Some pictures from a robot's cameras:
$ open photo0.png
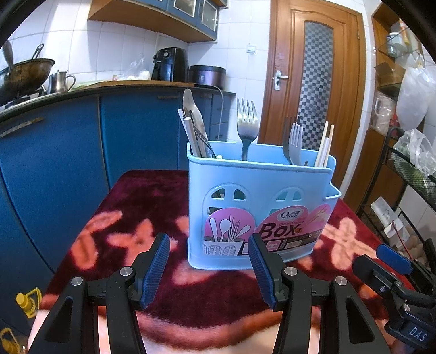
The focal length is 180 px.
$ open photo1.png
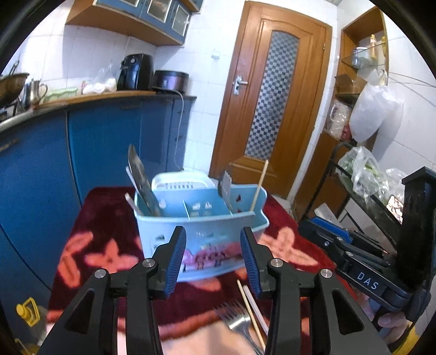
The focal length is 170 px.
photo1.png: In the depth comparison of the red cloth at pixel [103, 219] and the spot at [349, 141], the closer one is the red cloth at pixel [103, 219].
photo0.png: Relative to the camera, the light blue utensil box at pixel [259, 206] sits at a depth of 16 cm.
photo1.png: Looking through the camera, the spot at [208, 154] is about 168 cm away.
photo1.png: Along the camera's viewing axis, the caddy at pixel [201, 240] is 20 cm out.
